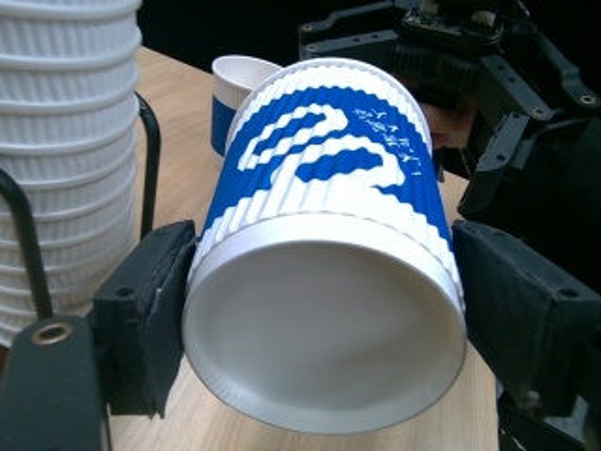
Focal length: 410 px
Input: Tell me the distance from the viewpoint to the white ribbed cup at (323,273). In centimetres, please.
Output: about 6.9 cm
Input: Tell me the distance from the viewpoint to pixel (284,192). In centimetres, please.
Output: about 7.4 cm
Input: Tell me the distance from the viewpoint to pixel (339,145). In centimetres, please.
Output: about 8.3 cm
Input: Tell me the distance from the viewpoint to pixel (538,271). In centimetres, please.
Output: about 7.3 cm
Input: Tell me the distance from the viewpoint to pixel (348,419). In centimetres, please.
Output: about 8.6 cm
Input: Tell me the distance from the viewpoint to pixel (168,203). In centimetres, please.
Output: about 33.2 cm
